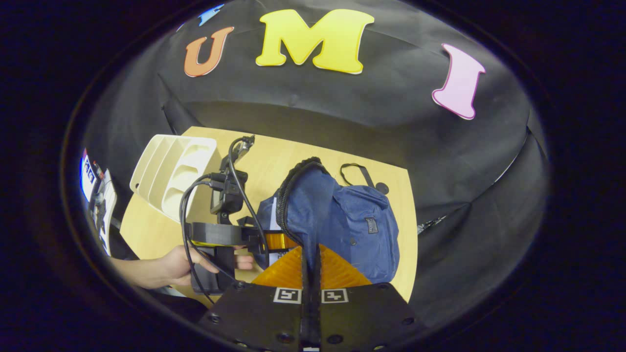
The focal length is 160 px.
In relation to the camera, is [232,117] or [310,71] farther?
[232,117]

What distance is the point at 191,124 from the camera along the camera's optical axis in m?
0.682

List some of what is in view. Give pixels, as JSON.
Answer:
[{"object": "schoolbag", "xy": [342, 225]}]

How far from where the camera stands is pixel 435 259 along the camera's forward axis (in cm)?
60.3

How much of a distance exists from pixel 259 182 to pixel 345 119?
1.252ft

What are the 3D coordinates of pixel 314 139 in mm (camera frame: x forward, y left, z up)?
(634, -17, 242)

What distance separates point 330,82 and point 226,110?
0.489 metres

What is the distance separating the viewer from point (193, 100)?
52.4 cm

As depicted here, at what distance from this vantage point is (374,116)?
441mm

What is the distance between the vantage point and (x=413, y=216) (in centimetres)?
49.9

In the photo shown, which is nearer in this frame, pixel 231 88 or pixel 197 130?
pixel 231 88

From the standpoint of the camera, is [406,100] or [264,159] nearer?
[406,100]

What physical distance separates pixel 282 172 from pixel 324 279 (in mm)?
508

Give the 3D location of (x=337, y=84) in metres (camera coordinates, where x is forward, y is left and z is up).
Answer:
(0.380, -0.080, 0.364)

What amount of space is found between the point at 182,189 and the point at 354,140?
591mm

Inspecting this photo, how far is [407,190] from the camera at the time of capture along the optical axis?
1.884 ft

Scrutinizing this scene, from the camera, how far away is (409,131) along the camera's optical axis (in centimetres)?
44.2

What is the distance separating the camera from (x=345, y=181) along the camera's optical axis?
56.6cm
